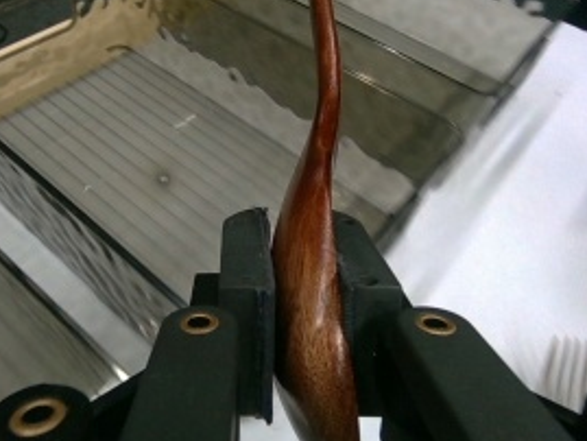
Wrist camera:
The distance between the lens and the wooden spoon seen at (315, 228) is 9 centimetres.
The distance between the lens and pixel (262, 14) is 29 centimetres.
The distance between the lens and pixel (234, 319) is 7 centimetres.
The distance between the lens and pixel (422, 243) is 28 centimetres.
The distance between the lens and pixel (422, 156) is 25 centimetres.
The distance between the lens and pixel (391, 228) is 19 centimetres.
